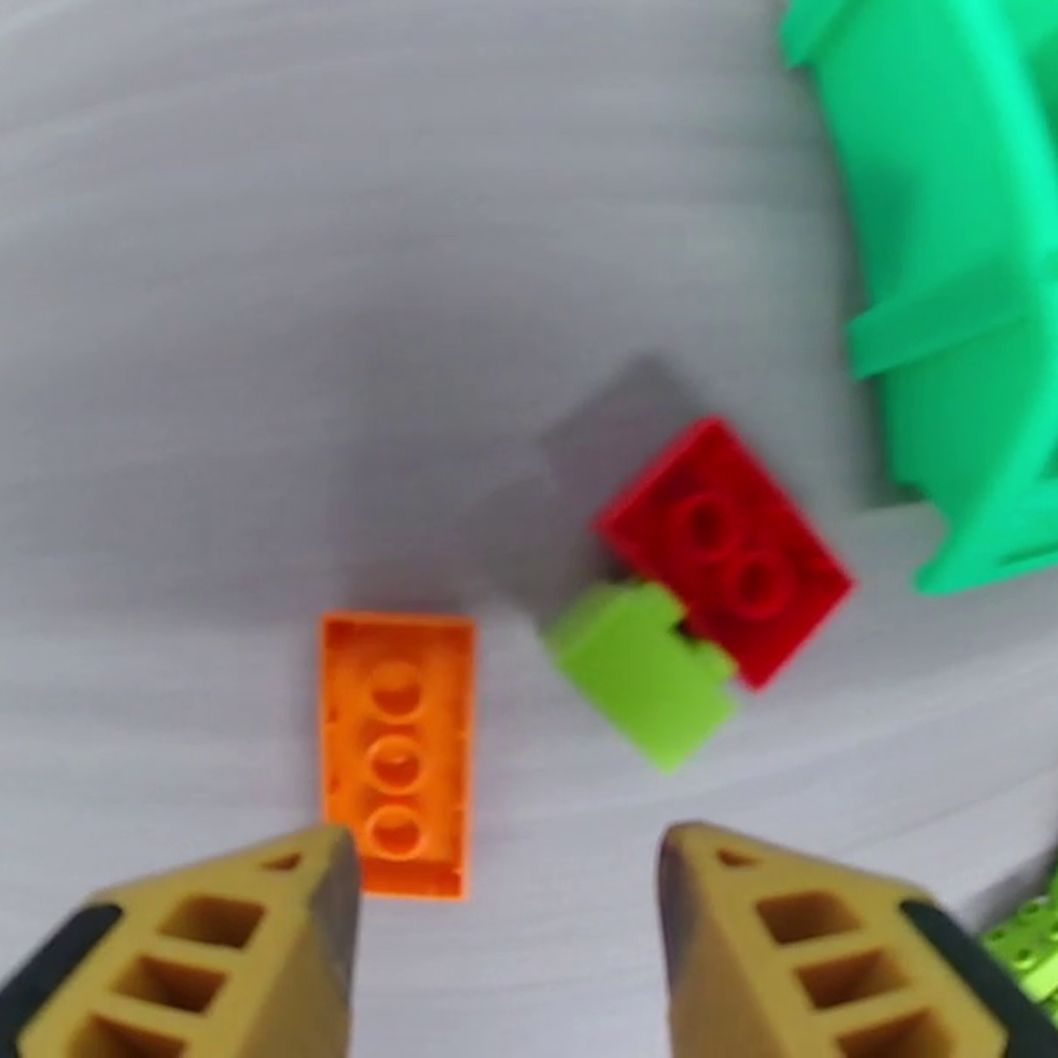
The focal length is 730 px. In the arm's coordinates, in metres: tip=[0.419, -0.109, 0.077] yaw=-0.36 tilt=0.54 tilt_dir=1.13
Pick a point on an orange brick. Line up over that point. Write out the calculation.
Orange brick: pixel (397, 750)
Spot straight below the gripper: (488, 742)
Offset right in the picture ≈ -0.020 m
Offset up in the picture ≈ 0.000 m
Picture right, in the arm's axes = (cos(yaw), sin(yaw)) = (cos(-0.36), sin(-0.36)) = (0.936, -0.352)
Picture up, in the arm's axes = (-sin(yaw), cos(yaw)) = (0.352, 0.936)
Move = offset right · picture right + offset up · picture up = -0.020 · (0.936, -0.352) + 0.000 · (0.352, 0.936) = (-0.019, 0.007) m
New position = tip + move = (0.419, -0.109) + (-0.019, 0.007) = (0.400, -0.102) m
Length of the move = √((-0.019)² + 0.007²) = 0.02025 m
Lined up before the move (within 0.02 m)? 0.02025 ≥ 0.02, so no
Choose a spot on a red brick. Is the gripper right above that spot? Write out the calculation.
Red brick: pixel (723, 549)
Spot straight below the gripper: (488, 742)
Offset right in the picture ≈ 0.045 m
Offset up in the picture ≈ 0.043 m
Picture right, in the arm's axes = (cos(yaw), sin(yaw)) = (cos(-0.36), sin(-0.36)) = (0.936, -0.352)
Picture up, in the arm's axes = (-sin(yaw), cos(yaw)) = (0.352, 0.936)
Move = offset right · picture right + offset up · picture up = 0.045 · (0.936, -0.352) + 0.043 · (0.352, 0.936) = (0.057, 0.024) m
New position = tip + move = (0.419, -0.109) + (0.057, 0.024) = (0.476, -0.085) m
Length of the move = √(0.057² + 0.024²) = 0.062 m
Lined up (within 0.02 m)? 0.062 ≥ 0.02, so no
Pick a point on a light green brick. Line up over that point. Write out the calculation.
Light green brick: pixel (644, 672)
Spot straight below the gripper: (488, 742)
Offset right in the picture ≈ 0.026 m
Offset up in the picture ≈ 0.021 m
Picture right, in the arm's axes = (cos(yaw), sin(yaw)) = (cos(-0.36), sin(-0.36)) = (0.936, -0.352)
Picture up, in the arm's axes = (-sin(yaw), cos(yaw)) = (0.352, 0.936)
Move = offset right · picture right + offset up · picture up = 0.026 · (0.936, -0.352) + 0.021 · (0.352, 0.936) = (0.032, 0.011) m
New position = tip + move = (0.419, -0.109) + (0.032, 0.011) = (0.451, -0.098) m
Length of the move = √(0.032² + 0.011²) = 0.034 m
Lined up before the move (within 0.02 m)? 0.034 ≥ 0.02, so no
